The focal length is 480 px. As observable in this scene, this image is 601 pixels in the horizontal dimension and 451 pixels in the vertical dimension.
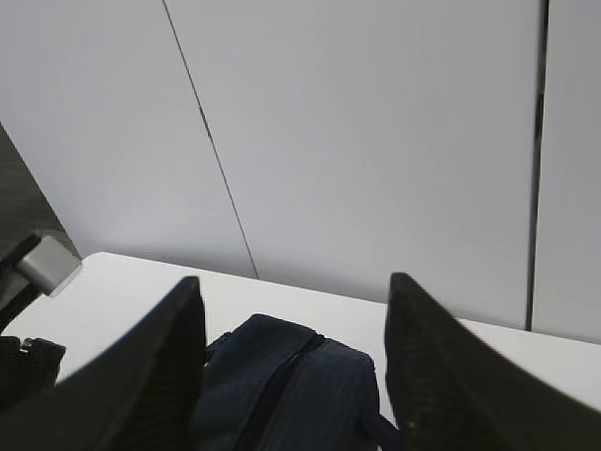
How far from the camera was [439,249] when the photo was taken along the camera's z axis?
0.581 meters

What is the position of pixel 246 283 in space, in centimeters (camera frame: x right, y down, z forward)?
(-8.3, 8.9, 74.7)

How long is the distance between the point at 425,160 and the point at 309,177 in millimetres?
145

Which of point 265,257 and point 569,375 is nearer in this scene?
point 569,375

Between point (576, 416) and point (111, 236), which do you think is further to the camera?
point (111, 236)

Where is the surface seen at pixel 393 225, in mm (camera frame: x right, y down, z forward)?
(112, 0, 585)

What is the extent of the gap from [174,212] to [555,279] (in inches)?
20.21

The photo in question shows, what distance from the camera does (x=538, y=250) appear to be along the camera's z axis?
20.30 inches

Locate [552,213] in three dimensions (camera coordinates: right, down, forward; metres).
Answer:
(0.246, -0.012, 0.480)

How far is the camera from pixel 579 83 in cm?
39.4

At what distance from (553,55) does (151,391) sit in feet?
1.368

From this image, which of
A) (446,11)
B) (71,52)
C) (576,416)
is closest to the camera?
(576,416)

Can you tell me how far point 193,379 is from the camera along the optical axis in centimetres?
10.9

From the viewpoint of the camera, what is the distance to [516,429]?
62 mm

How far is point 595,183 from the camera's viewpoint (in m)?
0.443

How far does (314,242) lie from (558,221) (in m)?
0.297

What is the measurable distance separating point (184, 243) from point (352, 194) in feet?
1.065

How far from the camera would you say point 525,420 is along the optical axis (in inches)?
2.54

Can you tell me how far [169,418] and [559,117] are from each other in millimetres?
428

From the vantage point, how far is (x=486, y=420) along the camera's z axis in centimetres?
6.5

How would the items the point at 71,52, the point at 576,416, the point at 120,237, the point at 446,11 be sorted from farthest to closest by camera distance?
the point at 120,237
the point at 71,52
the point at 446,11
the point at 576,416

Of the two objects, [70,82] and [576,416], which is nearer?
[576,416]

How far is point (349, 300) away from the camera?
2.218 ft
